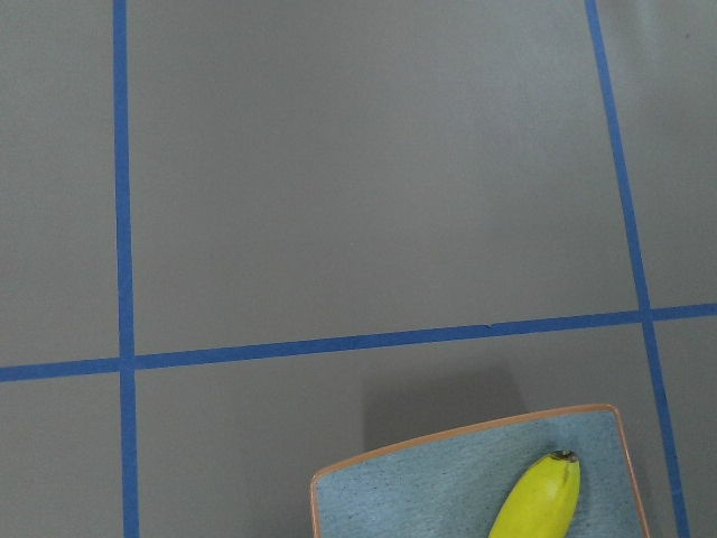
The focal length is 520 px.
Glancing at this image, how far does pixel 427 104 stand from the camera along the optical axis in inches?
16.99

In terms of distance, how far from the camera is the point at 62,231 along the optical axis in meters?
0.38

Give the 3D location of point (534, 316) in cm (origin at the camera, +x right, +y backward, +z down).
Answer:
(14.1, -41.4, 3.6)

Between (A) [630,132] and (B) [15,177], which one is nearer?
(B) [15,177]

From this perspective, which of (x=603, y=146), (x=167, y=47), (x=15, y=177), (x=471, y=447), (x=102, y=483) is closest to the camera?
(x=471, y=447)

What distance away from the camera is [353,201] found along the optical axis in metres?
0.41

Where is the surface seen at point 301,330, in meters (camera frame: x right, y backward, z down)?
(-0.043, -0.390, 0.044)

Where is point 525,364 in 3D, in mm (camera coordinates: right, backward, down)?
(131, -407, 73)

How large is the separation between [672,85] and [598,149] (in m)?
0.10

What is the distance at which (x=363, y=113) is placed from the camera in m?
0.42

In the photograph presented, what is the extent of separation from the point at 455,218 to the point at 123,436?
295mm

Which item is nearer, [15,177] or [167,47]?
[15,177]

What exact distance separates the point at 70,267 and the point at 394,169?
255mm

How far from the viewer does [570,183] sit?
1.433 ft

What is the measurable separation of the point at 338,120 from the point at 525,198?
6.55 inches

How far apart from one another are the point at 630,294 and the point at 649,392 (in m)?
0.08

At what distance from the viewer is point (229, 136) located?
407mm

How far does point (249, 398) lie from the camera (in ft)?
1.24

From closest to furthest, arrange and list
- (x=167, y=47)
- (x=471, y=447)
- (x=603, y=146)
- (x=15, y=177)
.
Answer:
1. (x=471, y=447)
2. (x=15, y=177)
3. (x=167, y=47)
4. (x=603, y=146)

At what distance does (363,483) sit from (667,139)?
0.39 metres

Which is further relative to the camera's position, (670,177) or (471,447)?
(670,177)

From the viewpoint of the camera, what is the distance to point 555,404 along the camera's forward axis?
40.5 centimetres

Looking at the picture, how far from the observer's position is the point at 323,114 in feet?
1.38
